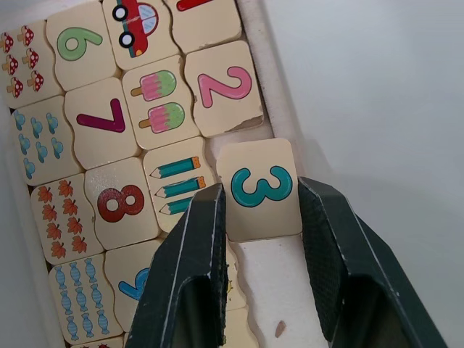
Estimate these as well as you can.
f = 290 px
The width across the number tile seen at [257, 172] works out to 0.024 meters.
